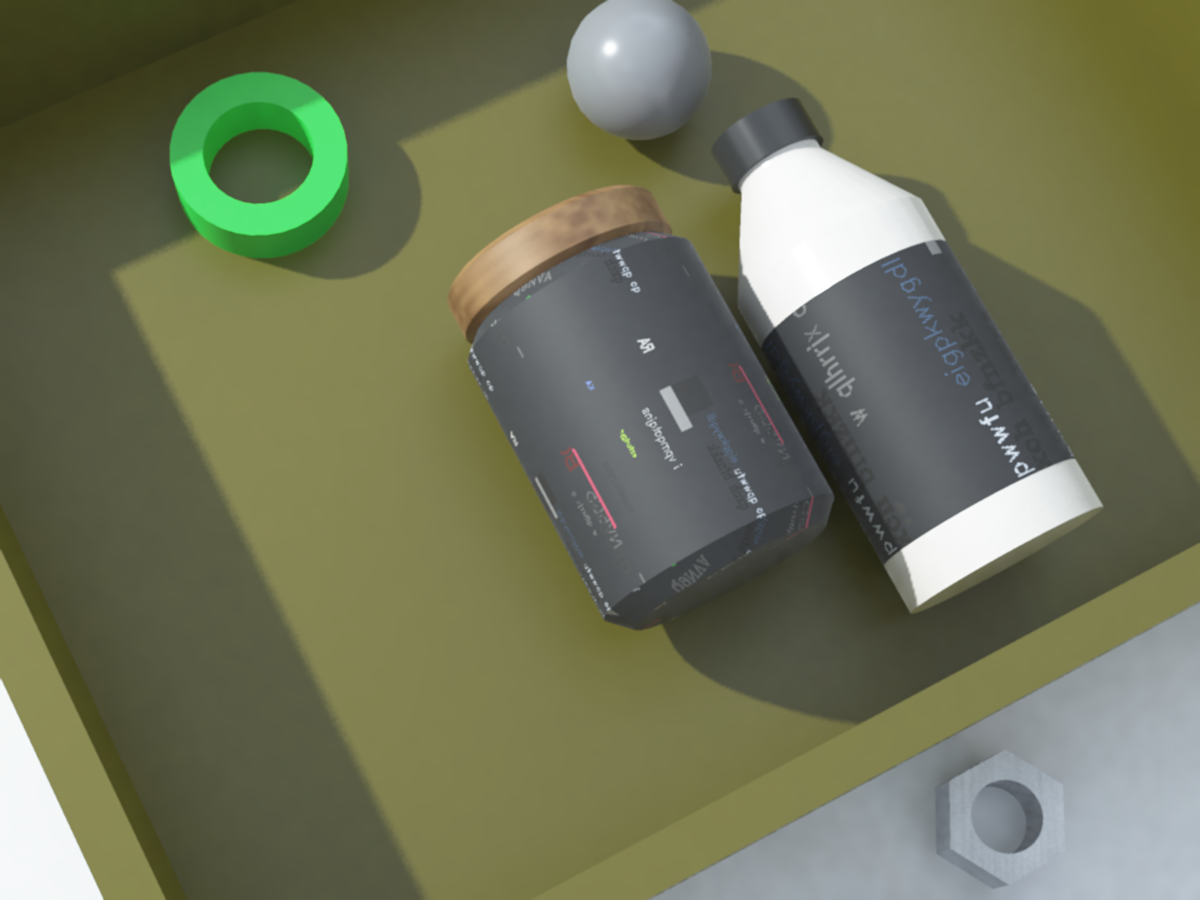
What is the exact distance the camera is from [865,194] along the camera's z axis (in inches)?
23.09

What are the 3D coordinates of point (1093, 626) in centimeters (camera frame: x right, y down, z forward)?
(12.6, 4.5, 54.2)

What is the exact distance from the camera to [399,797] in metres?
0.59

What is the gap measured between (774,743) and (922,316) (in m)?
0.13

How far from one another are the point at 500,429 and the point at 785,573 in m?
0.09

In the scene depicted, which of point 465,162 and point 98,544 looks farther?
point 465,162

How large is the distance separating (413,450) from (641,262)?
0.318ft

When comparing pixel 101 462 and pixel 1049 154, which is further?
pixel 1049 154

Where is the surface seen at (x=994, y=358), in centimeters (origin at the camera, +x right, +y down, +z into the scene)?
(10.7, -2.5, 57.8)

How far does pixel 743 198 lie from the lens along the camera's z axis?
609 mm

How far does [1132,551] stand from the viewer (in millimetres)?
624

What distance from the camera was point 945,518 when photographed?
56.5 centimetres

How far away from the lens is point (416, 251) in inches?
24.83

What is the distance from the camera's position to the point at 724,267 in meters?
0.64

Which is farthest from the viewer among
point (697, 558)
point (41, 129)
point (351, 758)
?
point (41, 129)

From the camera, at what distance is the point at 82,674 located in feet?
1.93

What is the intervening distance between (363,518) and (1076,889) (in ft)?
0.75
